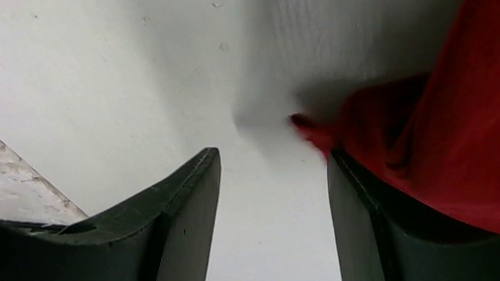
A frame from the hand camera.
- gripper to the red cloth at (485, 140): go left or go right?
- right
